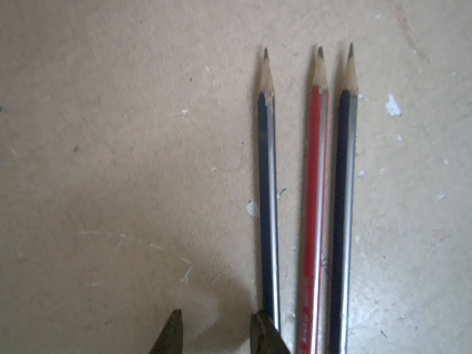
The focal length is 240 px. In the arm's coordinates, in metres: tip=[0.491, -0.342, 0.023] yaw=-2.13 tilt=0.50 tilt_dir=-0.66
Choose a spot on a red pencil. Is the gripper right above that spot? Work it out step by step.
Red pencil: pixel (319, 89)
Where the gripper would land: (219, 320)
Error right in the image ≈ 0.041 m
Error up in the image ≈ 0.089 m
Image right, in the arm's axes = (cos(yaw), sin(yaw)) = (cos(-2.13), sin(-2.13)) = (-0.531, -0.848)
Image up, in the arm's axes = (-sin(yaw), cos(yaw)) = (0.848, -0.531)
Move = error right · image right + error up · image up = 0.041 · (-0.531, -0.848) + 0.089 · (0.848, -0.531) = (0.054, -0.082) m
Target = tip + move = (0.491, -0.342) + (0.054, -0.082) = (0.545, -0.424) m
Distance to move = √(0.054² + (-0.082)²) = 0.098 m
Lined up (within 0.02 m)? 0.098 ≥ 0.02, so no
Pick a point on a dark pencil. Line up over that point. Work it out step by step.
Dark pencil: pixel (343, 168)
Where the gripper would land: (219, 320)
Error right in the image ≈ 0.051 m
Error up in the image ≈ 0.059 m
Image right, in the arm's axes = (cos(yaw), sin(yaw)) = (cos(-2.13), sin(-2.13)) = (-0.531, -0.848)
Image up, in the arm's axes = (-sin(yaw), cos(yaw)) = (0.848, -0.531)
Move = error right · image right + error up · image up = 0.051 · (-0.531, -0.848) + 0.059 · (0.848, -0.531) = (0.023, -0.075) m
Target = tip + move = (0.491, -0.342) + (0.023, -0.075) = (0.514, -0.417) m
Distance to move = √(0.023² + (-0.075)²) = 0.078 m
Lined up before moving (within 0.02 m)? 0.078 ≥ 0.02, so no
